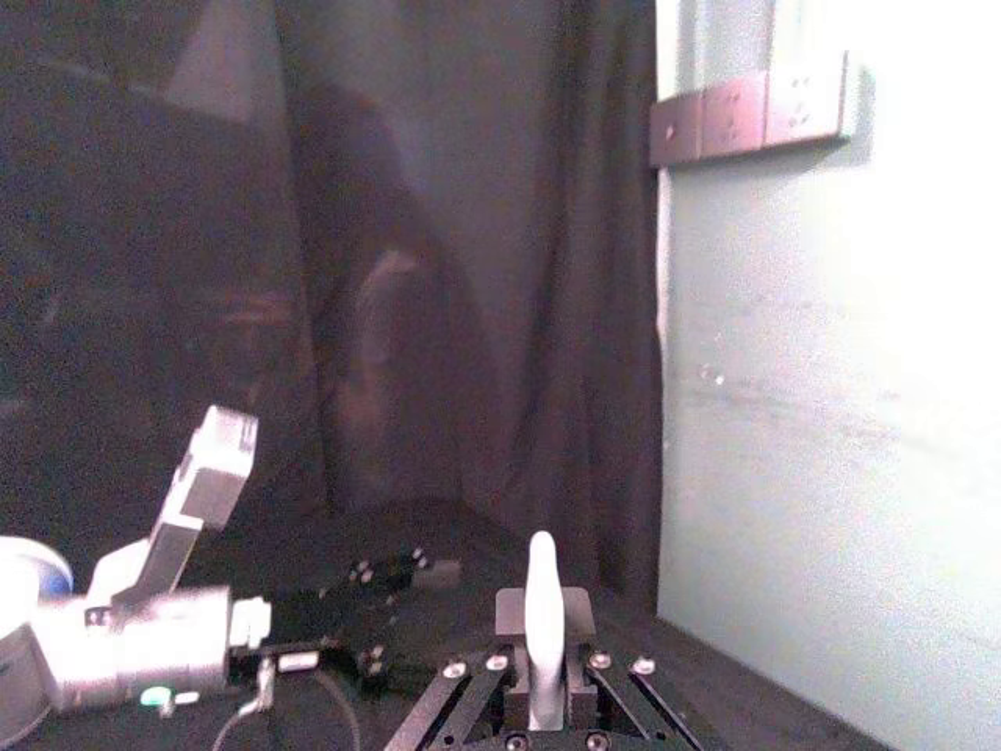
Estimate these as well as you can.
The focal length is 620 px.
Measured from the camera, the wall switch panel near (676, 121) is 33 inches away.
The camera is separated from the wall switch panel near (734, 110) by 30 inches.
